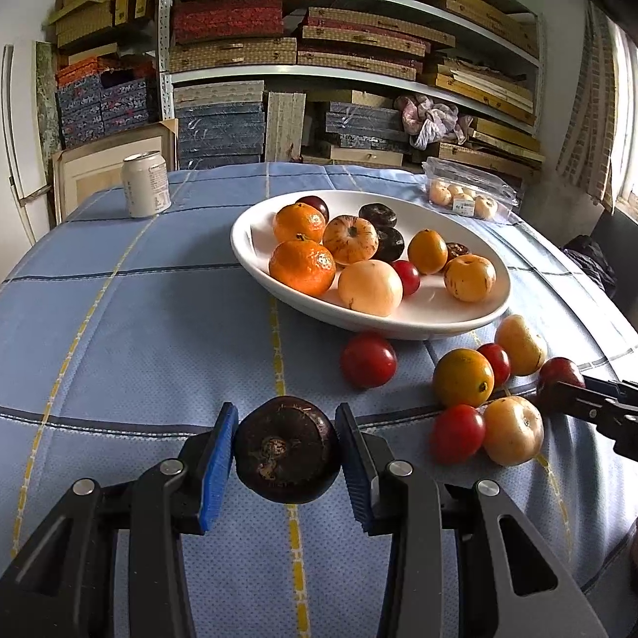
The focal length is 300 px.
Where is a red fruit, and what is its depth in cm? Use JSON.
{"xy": [368, 362], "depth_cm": 16.1}
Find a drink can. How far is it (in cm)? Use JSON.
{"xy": [145, 175], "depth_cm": 32.6}
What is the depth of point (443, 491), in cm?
7.1
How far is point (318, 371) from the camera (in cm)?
18.6
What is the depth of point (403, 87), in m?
0.934
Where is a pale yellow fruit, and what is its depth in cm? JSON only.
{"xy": [526, 348], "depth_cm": 15.9}
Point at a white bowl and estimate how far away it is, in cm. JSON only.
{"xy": [431, 313], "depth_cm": 21.4}
